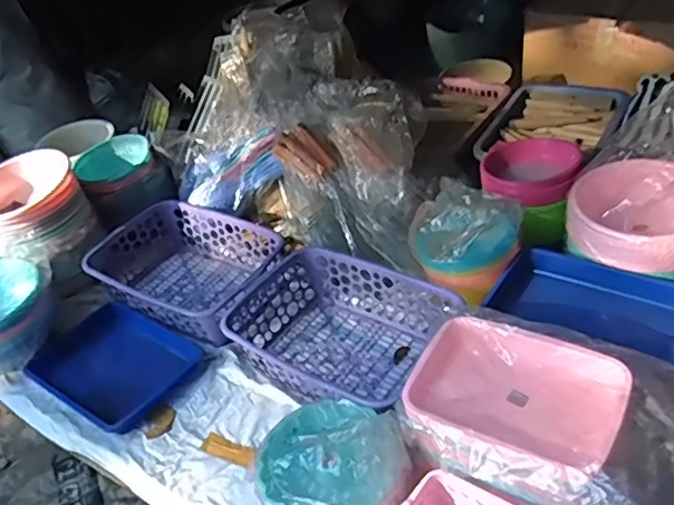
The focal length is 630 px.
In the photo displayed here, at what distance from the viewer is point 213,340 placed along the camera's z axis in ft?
4.627

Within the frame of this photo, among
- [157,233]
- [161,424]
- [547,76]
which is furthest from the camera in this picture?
[547,76]

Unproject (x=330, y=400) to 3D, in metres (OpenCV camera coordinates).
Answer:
(-0.011, 0.258, 1.092)

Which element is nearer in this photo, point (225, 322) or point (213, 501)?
point (213, 501)

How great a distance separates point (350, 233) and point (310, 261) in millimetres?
115

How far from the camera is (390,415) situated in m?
1.039

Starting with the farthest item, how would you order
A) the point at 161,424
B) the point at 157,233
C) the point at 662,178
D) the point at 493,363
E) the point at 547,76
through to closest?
the point at 547,76 > the point at 157,233 > the point at 161,424 > the point at 662,178 > the point at 493,363

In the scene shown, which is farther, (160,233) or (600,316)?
(160,233)

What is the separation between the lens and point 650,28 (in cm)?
217.2

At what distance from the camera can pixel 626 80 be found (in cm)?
227.6

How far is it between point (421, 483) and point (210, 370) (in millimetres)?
571

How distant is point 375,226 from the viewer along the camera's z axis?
143.2 centimetres

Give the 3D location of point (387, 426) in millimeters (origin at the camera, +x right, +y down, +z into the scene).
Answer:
(83, 286, 1030)

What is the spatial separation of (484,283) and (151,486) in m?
0.751

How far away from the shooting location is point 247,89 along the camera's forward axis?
1.681 metres

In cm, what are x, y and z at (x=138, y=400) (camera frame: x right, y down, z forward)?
(-41.7, 31.3, 132.2)

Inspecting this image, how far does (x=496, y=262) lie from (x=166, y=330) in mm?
754

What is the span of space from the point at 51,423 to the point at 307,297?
60.8 centimetres

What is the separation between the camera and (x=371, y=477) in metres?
0.965

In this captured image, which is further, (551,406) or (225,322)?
(225,322)

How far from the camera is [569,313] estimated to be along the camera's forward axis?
1.220m

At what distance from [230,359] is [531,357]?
2.166 ft

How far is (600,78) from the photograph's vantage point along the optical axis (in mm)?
2323
